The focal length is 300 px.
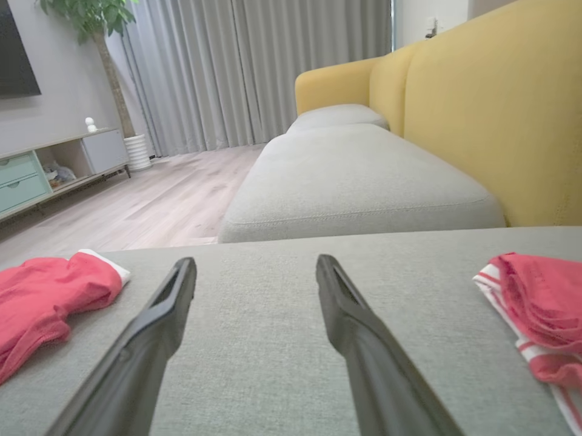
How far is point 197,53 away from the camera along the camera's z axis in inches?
133.30

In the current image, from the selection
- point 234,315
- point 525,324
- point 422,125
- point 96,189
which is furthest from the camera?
point 96,189

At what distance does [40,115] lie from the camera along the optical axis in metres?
2.23

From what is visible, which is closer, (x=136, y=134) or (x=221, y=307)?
(x=221, y=307)

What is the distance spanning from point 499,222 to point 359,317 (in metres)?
0.62

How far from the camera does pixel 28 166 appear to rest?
5.946ft

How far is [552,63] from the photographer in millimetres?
500

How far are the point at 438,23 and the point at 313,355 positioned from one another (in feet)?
7.35

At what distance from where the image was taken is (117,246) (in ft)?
4.51

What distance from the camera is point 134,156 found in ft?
10.05

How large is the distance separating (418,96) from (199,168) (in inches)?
81.87

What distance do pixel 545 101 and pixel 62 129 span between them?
313.6 cm

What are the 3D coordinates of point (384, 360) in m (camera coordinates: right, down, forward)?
(0.021, 0.032, 0.067)

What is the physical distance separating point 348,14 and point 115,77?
244.7 cm

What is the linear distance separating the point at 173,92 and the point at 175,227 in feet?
8.85

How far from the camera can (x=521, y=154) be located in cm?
57.5

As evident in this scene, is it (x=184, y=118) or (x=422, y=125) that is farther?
(x=184, y=118)

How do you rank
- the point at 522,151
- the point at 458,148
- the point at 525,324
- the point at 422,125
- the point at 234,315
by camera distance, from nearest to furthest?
1. the point at 525,324
2. the point at 234,315
3. the point at 522,151
4. the point at 458,148
5. the point at 422,125

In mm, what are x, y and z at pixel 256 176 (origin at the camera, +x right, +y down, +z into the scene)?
(-97, -116, 839)

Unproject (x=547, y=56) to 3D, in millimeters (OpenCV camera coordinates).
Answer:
(395, -249, 510)

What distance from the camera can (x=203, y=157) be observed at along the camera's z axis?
3356 millimetres

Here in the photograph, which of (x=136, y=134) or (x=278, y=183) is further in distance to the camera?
(x=136, y=134)

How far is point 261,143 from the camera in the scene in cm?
367.7
